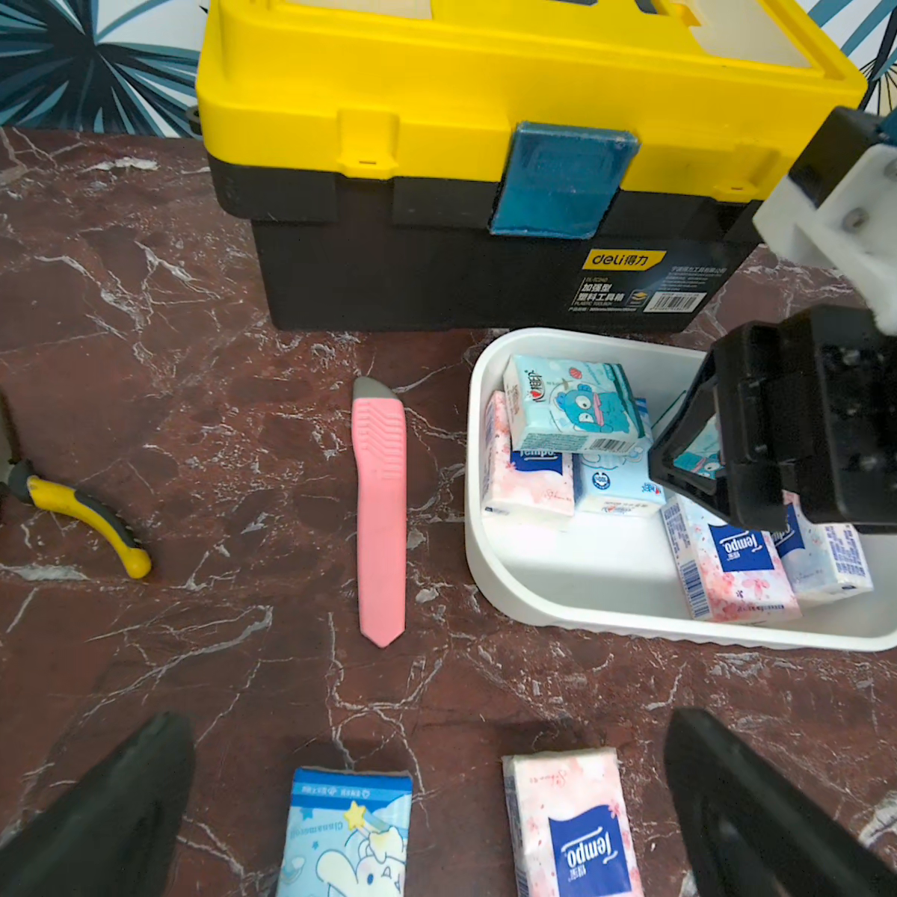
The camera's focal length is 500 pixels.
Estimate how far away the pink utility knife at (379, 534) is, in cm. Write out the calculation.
Real size ≈ 15.2 cm
Edges: (379, 383), (379, 646)
Size in the image = 646 - 383 = 263 px
Distance from the camera = focal length * real size / size in the image = 500 * 15.2 / 263 = 28.9 cm
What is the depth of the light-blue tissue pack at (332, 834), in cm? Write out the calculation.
Real size ≈ 5.0 cm
Edges: (287, 831), (406, 839)
Size in the image = sqrt((406 - 287)^2 + (839 - 831)^2) = 119 px
Distance from the camera = focal length * real size / size in the image = 500 * 5.0 / 119 = 21.0 cm
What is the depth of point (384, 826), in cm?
21.1
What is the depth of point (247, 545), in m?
0.286
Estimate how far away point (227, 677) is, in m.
0.253
